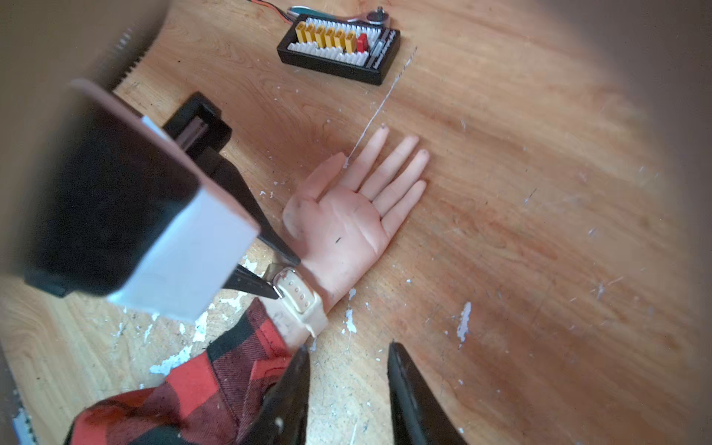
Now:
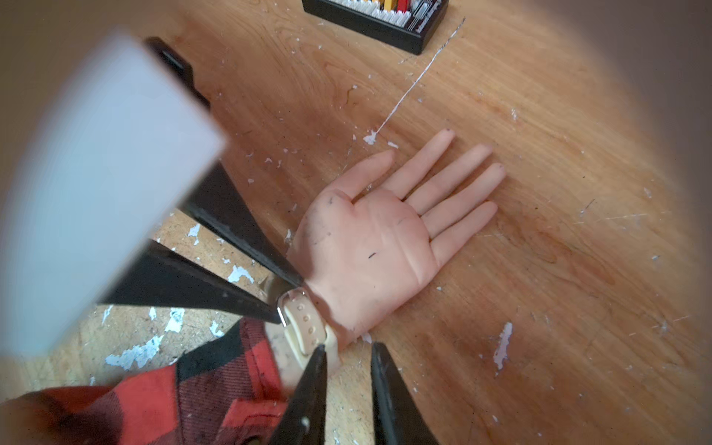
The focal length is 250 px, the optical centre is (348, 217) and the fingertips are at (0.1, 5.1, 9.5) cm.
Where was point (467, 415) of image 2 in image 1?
[437, 382]
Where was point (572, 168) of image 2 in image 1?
[516, 164]
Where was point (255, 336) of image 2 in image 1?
[260, 318]
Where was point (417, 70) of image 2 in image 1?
[379, 99]
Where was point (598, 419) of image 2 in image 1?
[546, 373]
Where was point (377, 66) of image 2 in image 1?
[345, 100]
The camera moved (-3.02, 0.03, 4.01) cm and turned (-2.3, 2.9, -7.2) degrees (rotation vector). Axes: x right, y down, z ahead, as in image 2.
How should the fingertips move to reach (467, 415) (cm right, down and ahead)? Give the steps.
In image 1: (437, 382)
Lens distortion: small
Without the rotation = (437, 382) rotated by (2.3, -2.9, 7.2) degrees = (401, 374)
Parallax in x = 401 - 467 = -66 px
Pixels from centre = 401 - 348 = 53 px
Depth = (focal length * move right - pixels from centre * move ahead) / parallax = (250 * (-3.02) - 53 * 4.01) / (-66) = (-755 - 212.53) / (-66) = -967.53 / (-66) = 14.7 cm
Right of the camera ~ 7.1 cm
Down from the camera ~ 11.0 cm
From the fingertips = (right, down, depth) - fingertips = (7.1, 11.0, 14.7) - (0.1, 5.1, 9.5) = (7.0, 5.9, 5.2) cm
Would closing now pinch that exact spot? no
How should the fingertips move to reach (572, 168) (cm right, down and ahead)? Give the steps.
In image 1: (516, 164)
Lens distortion: small
Without the rotation = (516, 164) rotated by (2.3, -2.9, 7.2) degrees = (505, 176)
Parallax in x = 505 - 572 = -67 px
Pixels from centre = 505 - 348 = 157 px
Depth = (focal length * move right - pixels from centre * move ahead) / parallax = (250 * (-3.02) - 157 * 4.01) / (-67) = (-755 - 629.57) / (-67) = -1384.57 / (-67) = 20.7 cm
Right of the camera ~ 18.7 cm
Down from the camera ~ -3.7 cm
From the fingertips = (right, down, depth) - fingertips = (18.7, -3.7, 20.7) - (0.1, 5.1, 9.5) = (18.6, -8.8, 11.2) cm
Would closing now pinch that exact spot? no
